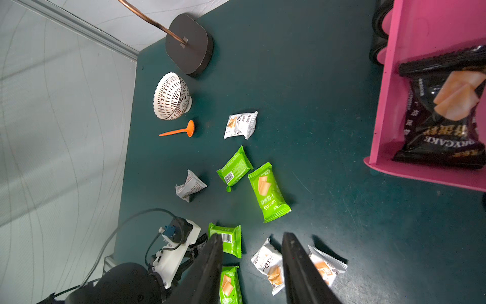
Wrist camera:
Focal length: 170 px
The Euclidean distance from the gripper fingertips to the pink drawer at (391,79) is 163 millimetres.
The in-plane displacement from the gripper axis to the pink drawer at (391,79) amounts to 117 millimetres to the right and 73 millimetres up.
